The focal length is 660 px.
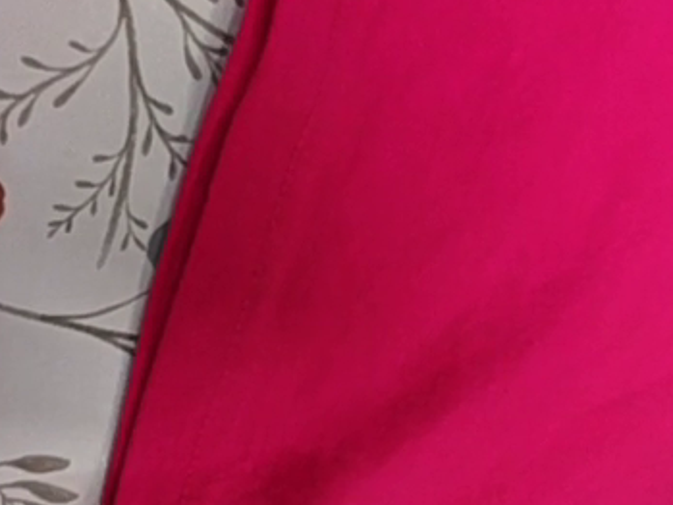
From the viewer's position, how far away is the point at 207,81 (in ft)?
0.374

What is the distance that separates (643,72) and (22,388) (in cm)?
17.1

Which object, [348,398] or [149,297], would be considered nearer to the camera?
[149,297]

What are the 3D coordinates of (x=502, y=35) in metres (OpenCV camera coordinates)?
(0.038, -0.049, 0.140)

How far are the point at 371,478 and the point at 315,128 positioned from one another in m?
0.081

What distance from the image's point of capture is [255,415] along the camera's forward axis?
5.09 inches

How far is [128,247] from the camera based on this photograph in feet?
0.371

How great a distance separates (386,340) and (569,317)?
60mm

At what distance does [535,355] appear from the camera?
166 millimetres

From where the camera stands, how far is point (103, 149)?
0.352 feet

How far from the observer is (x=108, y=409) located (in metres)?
0.117

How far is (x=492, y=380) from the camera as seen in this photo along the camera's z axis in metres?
0.160

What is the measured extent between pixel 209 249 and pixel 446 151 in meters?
0.056

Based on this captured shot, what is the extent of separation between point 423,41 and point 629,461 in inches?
6.31

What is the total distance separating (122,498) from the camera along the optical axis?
118 mm

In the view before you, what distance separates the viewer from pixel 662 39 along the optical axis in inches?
6.63

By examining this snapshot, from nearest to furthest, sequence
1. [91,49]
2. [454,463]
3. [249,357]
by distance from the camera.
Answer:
[91,49] < [249,357] < [454,463]

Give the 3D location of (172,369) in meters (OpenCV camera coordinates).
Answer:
(-0.030, 0.022, 0.118)

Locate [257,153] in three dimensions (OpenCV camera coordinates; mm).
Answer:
(-14, -18, 116)

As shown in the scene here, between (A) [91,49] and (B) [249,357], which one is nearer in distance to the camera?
(A) [91,49]

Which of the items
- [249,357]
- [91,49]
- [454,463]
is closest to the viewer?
[91,49]

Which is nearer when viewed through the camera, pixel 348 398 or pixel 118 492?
pixel 118 492
